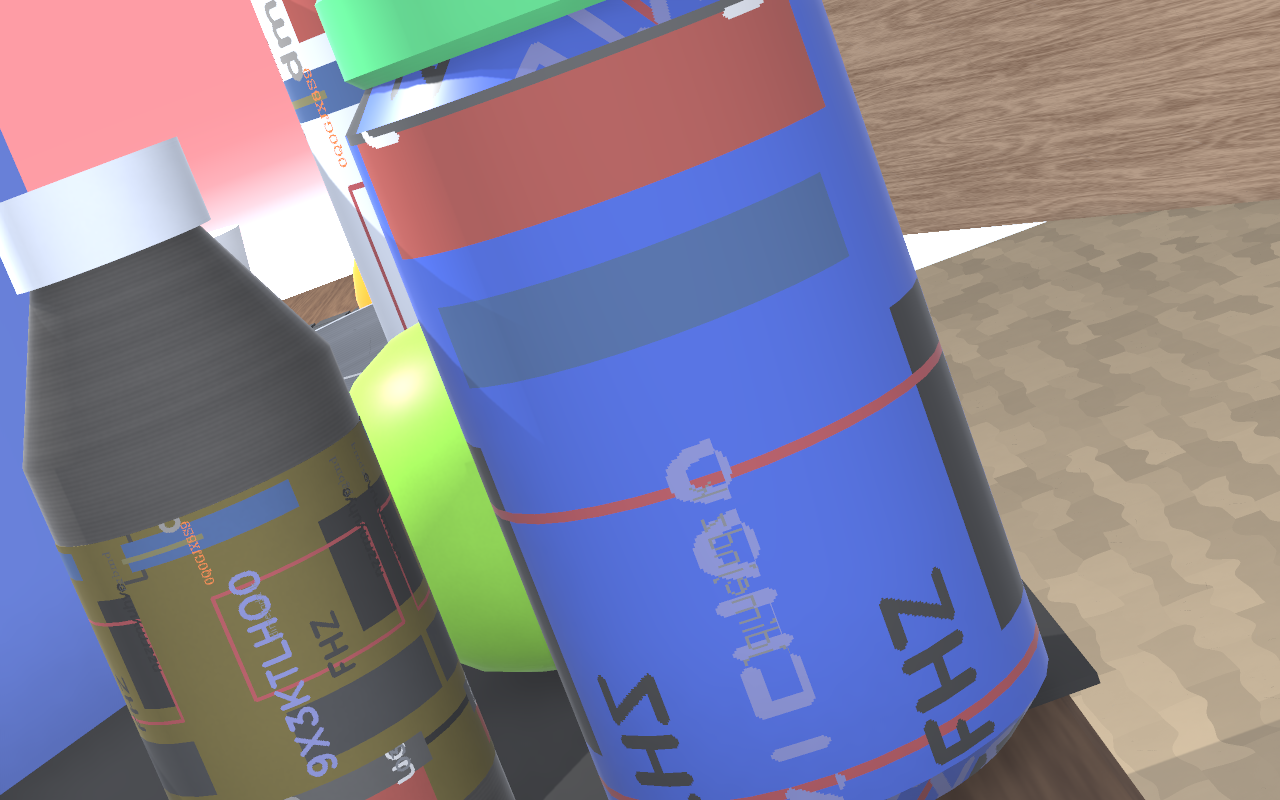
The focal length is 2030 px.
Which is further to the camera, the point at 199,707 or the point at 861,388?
the point at 199,707

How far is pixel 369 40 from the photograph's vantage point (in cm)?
26.4

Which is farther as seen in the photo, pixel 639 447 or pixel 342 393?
pixel 342 393

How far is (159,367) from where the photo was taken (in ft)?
0.925

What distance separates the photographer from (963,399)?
3.676m

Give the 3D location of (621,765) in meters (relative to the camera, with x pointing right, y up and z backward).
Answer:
(-0.003, -0.052, -0.286)

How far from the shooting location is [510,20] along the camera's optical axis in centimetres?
25.3

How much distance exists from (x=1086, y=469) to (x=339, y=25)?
9.381 feet

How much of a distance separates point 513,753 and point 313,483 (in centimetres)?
8.9

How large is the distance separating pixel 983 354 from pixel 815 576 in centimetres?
373.6

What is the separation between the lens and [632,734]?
280mm

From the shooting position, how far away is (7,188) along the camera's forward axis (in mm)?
490

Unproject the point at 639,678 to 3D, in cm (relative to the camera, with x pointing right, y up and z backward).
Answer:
(0.0, -3.8, -27.5)

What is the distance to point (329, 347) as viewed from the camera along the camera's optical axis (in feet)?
0.995

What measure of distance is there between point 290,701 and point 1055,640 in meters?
0.119

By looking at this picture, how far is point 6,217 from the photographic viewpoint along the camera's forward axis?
0.935ft

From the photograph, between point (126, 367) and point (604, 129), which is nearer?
point (604, 129)

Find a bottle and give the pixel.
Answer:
(226, 510)
